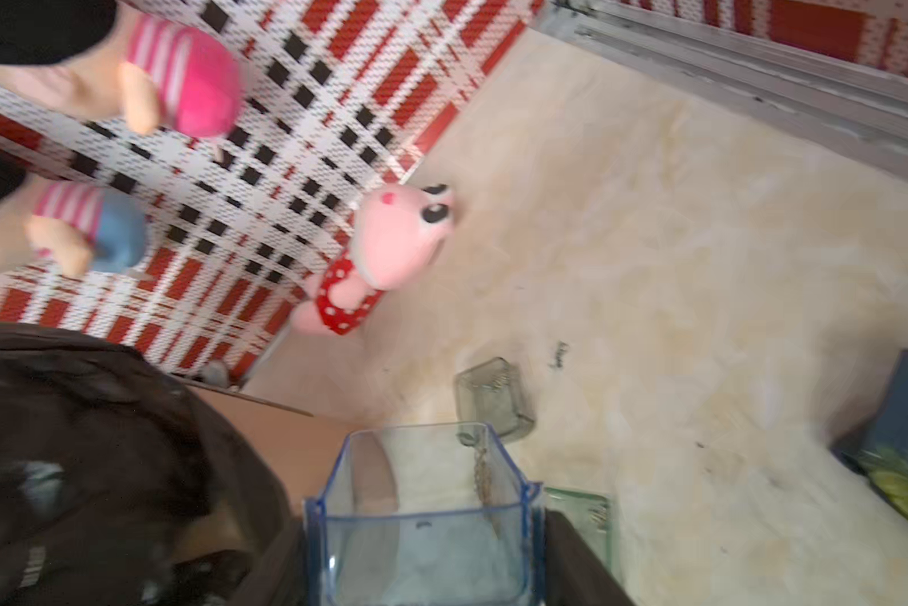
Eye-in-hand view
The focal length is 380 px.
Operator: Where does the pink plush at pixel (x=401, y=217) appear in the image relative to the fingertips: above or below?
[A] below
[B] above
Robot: [B]
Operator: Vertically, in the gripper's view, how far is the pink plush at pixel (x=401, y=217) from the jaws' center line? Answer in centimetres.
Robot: Up by 1.2 cm.
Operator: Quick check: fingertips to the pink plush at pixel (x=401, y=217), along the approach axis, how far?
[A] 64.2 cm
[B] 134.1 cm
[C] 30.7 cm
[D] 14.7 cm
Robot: [C]
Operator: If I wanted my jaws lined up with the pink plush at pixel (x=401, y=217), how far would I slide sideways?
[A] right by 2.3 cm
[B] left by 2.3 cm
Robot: [B]
